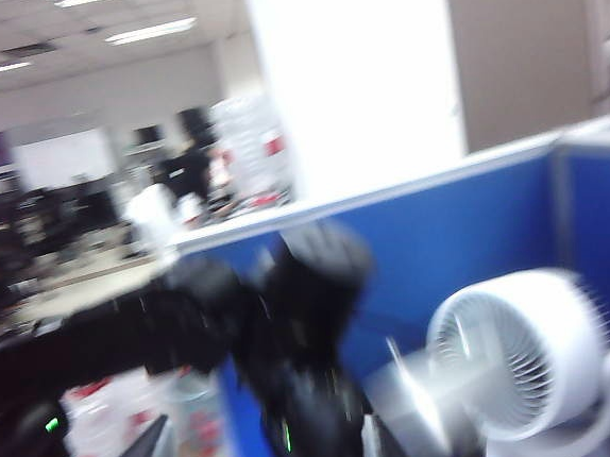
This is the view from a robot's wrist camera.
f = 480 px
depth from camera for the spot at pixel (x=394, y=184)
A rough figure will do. Roughly 0.71 m.
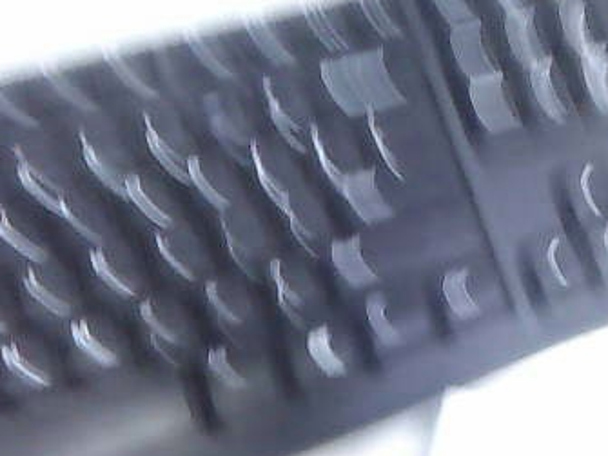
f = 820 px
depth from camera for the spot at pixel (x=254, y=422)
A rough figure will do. Roughly 0.23 m.
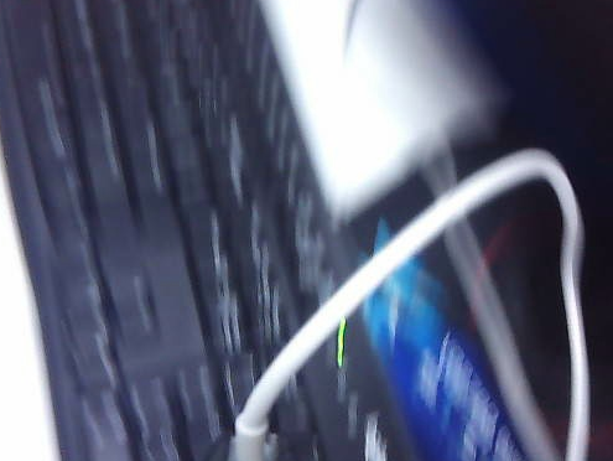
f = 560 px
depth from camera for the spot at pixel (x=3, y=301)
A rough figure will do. Roughly 0.27 m.
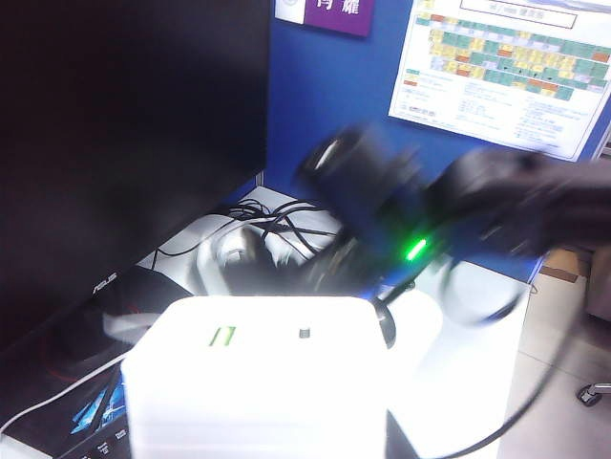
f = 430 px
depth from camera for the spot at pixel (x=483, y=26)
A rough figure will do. Roughly 0.61 m.
